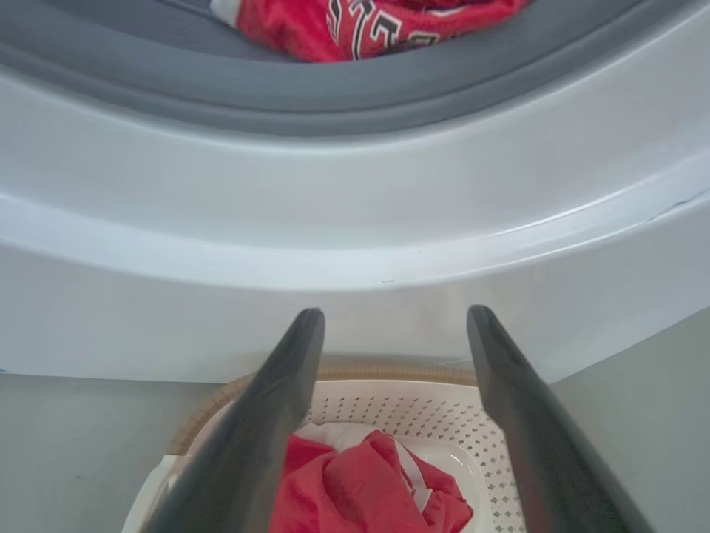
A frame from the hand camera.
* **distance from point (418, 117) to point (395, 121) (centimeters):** 1.0
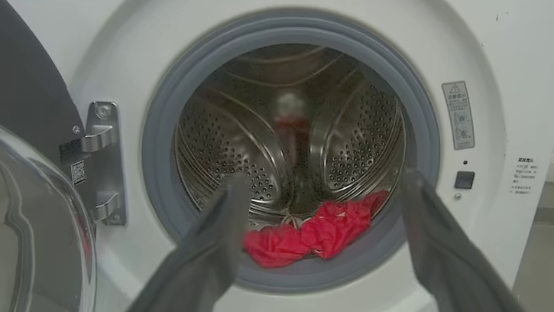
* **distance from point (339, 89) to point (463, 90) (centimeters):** 36.9
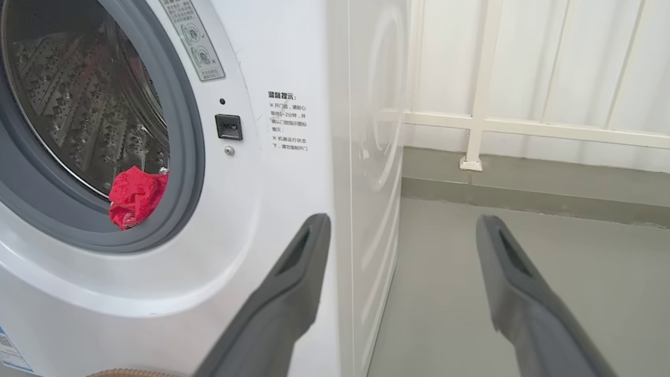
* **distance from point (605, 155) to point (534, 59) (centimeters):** 45.3
